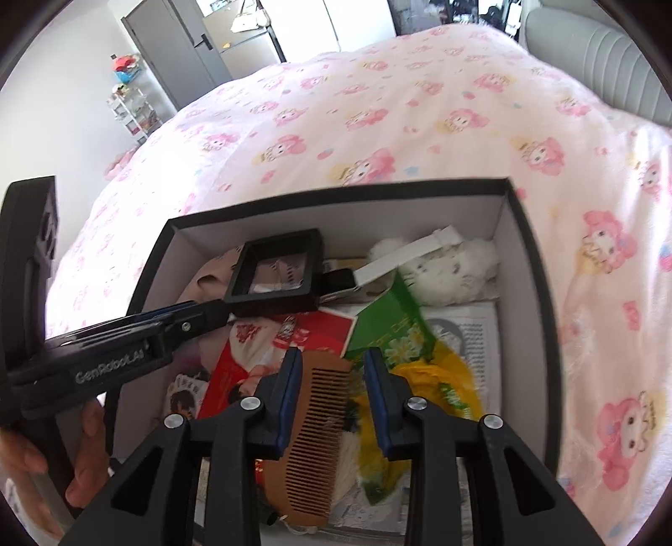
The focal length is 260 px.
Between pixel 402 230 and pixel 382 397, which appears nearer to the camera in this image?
pixel 382 397

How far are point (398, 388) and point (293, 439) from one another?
0.087 meters

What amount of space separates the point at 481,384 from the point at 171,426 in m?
0.174

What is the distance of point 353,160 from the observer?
33.7cm

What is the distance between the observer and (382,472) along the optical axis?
9.7 cm

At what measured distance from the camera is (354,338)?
162mm

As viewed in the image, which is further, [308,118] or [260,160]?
[308,118]

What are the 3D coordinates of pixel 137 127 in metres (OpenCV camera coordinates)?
(-1.875, -1.529, 1.586)

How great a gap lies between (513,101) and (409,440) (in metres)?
0.533

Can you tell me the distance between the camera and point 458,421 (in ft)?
0.225

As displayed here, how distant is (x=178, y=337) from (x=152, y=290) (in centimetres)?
11.2

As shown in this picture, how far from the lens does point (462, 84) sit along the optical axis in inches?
14.44

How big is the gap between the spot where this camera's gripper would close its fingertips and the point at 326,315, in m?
0.046

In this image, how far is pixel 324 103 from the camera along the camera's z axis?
485 mm

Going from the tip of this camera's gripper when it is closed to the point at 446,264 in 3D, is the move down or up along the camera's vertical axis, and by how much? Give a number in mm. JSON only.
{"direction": "up", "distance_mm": 51}

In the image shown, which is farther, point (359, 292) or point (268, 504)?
point (359, 292)

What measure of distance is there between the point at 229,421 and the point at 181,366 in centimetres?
18.2

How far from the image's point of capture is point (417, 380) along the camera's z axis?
0.373 ft

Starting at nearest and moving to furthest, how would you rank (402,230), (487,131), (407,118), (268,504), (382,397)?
(382,397)
(268,504)
(402,230)
(487,131)
(407,118)

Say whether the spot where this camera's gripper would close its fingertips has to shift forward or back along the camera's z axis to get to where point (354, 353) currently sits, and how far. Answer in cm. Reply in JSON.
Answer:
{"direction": "forward", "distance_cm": 2.7}

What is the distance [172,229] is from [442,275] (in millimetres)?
248

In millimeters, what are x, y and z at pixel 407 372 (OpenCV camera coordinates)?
(36, 42, 116)

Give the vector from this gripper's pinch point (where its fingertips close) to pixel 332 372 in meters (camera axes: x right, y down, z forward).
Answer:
(-0.001, 0.015, 0.021)

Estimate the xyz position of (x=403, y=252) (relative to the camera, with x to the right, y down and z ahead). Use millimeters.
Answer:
(52, -25, 184)

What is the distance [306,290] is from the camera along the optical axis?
0.166 meters

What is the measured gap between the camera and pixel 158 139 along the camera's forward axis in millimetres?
811

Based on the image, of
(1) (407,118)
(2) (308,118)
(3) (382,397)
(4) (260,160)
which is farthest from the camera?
(2) (308,118)
